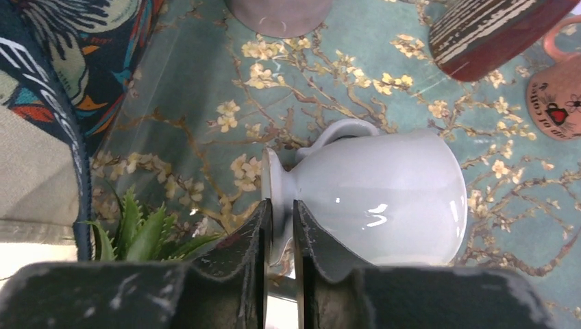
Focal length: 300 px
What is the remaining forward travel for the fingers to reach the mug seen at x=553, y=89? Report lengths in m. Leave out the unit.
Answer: 0.127
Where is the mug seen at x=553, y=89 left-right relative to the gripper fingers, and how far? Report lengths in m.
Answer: 0.225 right
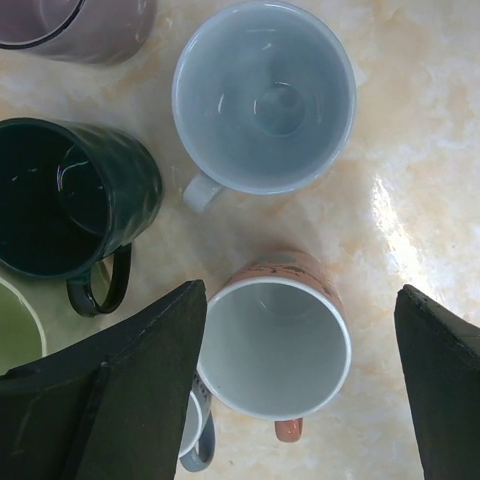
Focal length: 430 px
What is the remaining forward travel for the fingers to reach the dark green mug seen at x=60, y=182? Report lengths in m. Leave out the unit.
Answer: 0.147
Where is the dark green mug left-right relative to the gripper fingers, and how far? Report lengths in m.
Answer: 0.168 left
